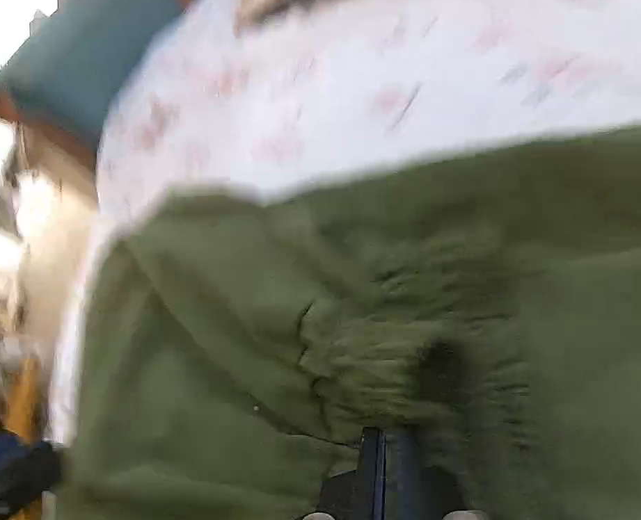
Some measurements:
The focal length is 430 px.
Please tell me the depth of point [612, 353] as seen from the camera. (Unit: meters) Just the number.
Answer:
0.109
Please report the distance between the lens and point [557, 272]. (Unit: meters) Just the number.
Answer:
0.132
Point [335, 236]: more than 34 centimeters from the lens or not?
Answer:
nope
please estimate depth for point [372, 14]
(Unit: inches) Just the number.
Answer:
12.3
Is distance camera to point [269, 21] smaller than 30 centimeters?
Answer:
nope
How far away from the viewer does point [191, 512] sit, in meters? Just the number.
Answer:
0.146
